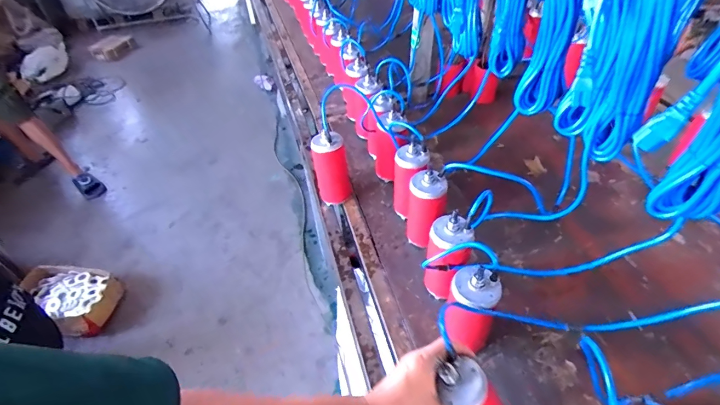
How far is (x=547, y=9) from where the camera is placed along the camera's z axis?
577mm

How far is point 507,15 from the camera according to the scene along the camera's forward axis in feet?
2.270

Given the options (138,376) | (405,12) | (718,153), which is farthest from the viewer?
(405,12)

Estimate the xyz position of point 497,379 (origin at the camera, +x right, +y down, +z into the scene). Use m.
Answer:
(0.235, 0.303, 0.670)

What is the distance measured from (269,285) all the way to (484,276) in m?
1.271

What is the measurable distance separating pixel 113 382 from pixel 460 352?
377 millimetres

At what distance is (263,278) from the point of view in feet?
5.658

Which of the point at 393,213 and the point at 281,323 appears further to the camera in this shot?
the point at 281,323

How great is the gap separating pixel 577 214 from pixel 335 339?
0.962 meters

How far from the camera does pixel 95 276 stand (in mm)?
1642

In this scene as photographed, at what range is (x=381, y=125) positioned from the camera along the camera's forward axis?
92.4 centimetres

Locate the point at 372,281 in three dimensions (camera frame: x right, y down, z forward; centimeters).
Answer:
(2.7, 16.7, 82.6)

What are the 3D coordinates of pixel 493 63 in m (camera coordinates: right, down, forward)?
(0.262, -0.273, 0.769)

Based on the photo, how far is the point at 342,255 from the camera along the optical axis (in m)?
0.876

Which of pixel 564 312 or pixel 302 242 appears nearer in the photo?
pixel 564 312

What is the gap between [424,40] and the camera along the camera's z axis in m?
1.112

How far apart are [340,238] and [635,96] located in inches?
23.77

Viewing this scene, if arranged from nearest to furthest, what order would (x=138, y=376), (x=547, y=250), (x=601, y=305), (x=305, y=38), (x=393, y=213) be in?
(x=138, y=376) → (x=601, y=305) → (x=547, y=250) → (x=393, y=213) → (x=305, y=38)

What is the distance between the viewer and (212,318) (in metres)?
1.677

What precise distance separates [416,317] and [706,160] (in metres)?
0.504

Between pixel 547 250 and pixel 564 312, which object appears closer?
pixel 564 312

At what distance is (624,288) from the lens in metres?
0.767

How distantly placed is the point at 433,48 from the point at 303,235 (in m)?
1.068
